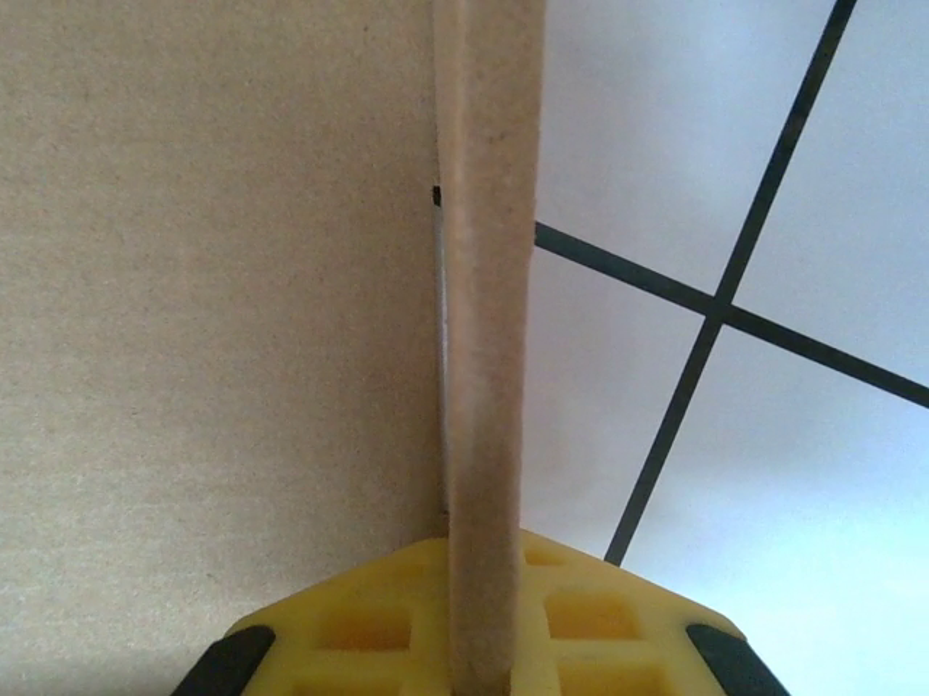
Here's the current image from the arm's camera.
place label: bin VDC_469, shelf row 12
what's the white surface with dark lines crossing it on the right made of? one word tiles
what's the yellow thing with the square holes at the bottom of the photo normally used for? gripping things
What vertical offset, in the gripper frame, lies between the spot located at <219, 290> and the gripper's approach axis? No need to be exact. 4 cm up
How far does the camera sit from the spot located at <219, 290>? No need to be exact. 9 cm
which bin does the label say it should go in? bin VDC_469
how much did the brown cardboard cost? i can't tell its price from a photo.
